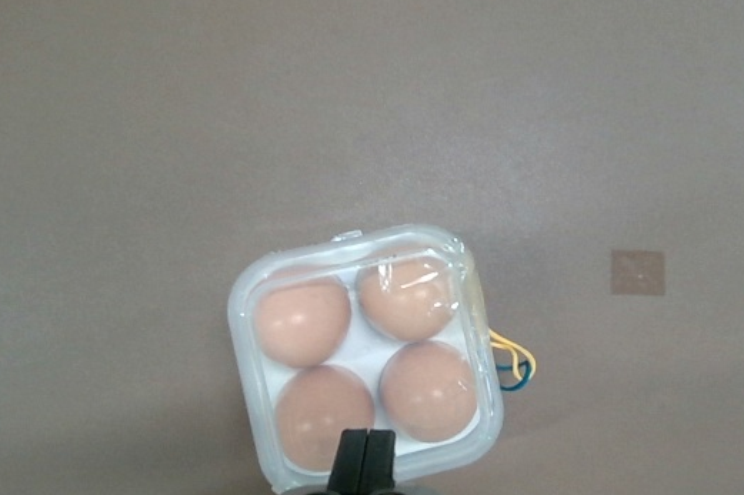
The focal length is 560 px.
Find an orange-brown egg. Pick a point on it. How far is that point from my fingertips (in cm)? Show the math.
Where the fingertips would meet: pixel (368, 462), depth ≈ 16.4 cm
Orange-brown egg: pixel (304, 317), depth ≈ 22.4 cm
Ahead = object depth - fingertip depth = 22.4 - 16.4 = 6.0 cm
Right of the fingertips ≈ -2.9 cm
Down from the fingertips ≈ -3.6 cm
Straight-line distance = √(ahead² + right² + down²) = √(6.0² + (-2.9)² + (-3.6)²) = 7.6 cm
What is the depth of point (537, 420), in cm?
27.4
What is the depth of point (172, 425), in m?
0.261
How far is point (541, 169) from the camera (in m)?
0.284
